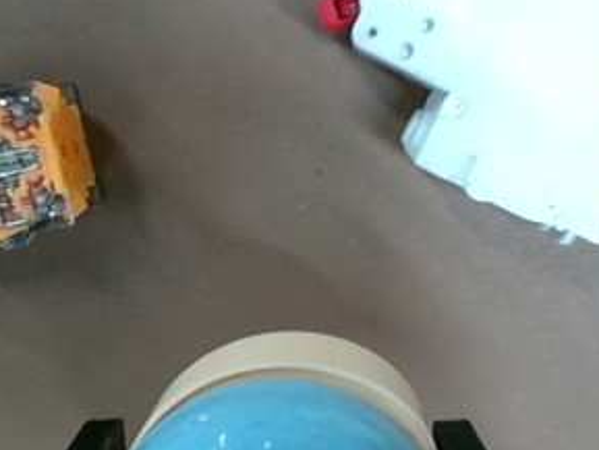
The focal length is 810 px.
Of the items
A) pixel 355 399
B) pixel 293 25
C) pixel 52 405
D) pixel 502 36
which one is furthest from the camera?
pixel 52 405

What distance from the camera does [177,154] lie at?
20.0 cm

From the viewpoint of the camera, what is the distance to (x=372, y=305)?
0.204 metres

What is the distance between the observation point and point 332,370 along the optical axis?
142 mm

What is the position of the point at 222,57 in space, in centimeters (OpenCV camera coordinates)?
(-1.9, -4.1, 19.5)

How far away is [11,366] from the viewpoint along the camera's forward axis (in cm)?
21.2

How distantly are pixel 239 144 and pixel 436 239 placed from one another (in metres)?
0.054

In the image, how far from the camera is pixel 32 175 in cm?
17.6

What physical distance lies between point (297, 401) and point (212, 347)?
0.265ft

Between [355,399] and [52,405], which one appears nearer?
[355,399]

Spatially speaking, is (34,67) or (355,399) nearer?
(355,399)

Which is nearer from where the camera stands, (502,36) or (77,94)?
(502,36)

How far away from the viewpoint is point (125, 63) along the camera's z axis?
19.6 centimetres

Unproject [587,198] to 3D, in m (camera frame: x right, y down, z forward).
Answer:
(0.059, -0.006, 0.162)

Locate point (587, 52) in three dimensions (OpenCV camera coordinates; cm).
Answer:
(5.8, -3.4, 15.6)

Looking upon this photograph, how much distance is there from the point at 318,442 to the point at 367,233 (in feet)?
0.272

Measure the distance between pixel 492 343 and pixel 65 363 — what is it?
0.109m

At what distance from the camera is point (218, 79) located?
7.70 inches

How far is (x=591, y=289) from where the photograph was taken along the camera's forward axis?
20.0cm

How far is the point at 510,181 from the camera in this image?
0.531 feet

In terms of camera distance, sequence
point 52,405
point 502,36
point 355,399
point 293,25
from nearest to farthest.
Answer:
point 355,399 < point 502,36 < point 293,25 < point 52,405

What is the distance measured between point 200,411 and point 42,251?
93mm

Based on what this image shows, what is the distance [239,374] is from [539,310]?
0.305ft
